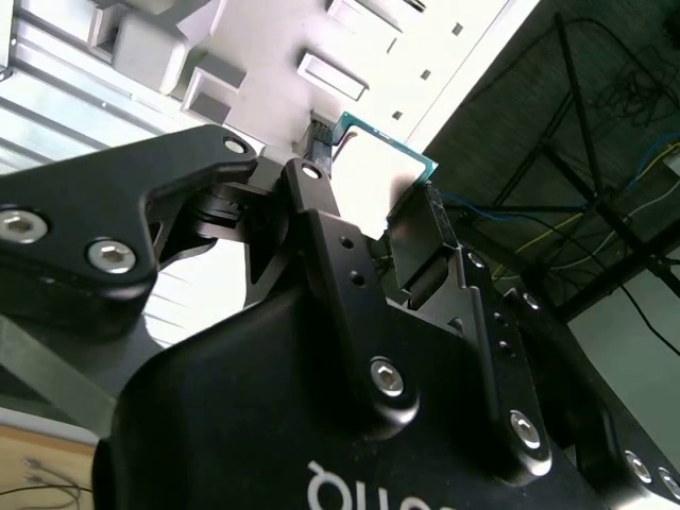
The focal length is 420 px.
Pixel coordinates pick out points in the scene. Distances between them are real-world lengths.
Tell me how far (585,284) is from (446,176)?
0.760m

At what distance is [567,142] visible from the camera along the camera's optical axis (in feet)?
4.100

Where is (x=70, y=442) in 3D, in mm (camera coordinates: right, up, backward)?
(-617, -437, -962)

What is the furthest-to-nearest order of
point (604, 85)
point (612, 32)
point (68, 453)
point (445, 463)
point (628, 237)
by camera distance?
point (604, 85)
point (612, 32)
point (628, 237)
point (68, 453)
point (445, 463)

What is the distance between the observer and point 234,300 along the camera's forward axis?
1.656 feet

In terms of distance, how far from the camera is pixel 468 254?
5.07 inches

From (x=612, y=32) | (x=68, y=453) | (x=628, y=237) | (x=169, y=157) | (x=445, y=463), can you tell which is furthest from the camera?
(x=612, y=32)

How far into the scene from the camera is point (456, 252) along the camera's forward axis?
12.9 centimetres

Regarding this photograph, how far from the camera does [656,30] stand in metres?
1.089

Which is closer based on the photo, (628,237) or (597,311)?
(628,237)

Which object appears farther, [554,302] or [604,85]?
[554,302]

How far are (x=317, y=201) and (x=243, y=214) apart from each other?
0.070 ft

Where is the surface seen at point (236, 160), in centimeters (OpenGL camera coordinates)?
(-2.5, 2.3, -10.5)

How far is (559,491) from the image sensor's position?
78mm

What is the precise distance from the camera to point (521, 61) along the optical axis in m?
1.124

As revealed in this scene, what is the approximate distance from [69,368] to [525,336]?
0.356 ft

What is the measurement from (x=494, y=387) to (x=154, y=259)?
6.6 cm

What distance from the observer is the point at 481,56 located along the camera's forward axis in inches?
13.24

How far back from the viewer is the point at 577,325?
1280mm

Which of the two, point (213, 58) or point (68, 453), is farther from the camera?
point (68, 453)

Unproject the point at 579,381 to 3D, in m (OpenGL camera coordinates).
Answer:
(0.061, -0.032, -0.105)

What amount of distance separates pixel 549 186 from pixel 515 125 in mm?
247

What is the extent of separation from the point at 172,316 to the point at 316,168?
0.457 m
